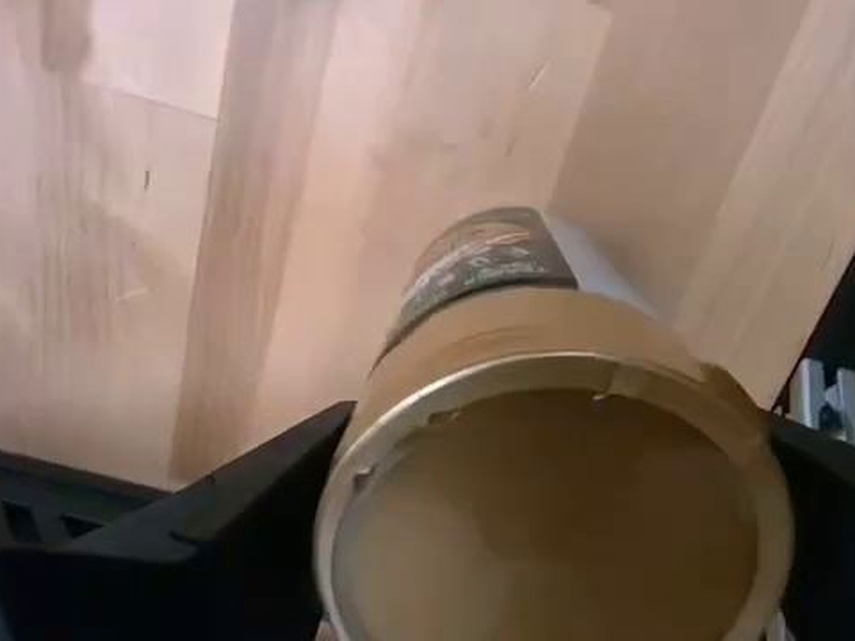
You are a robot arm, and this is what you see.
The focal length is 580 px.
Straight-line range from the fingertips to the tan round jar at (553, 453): 1.6 in.
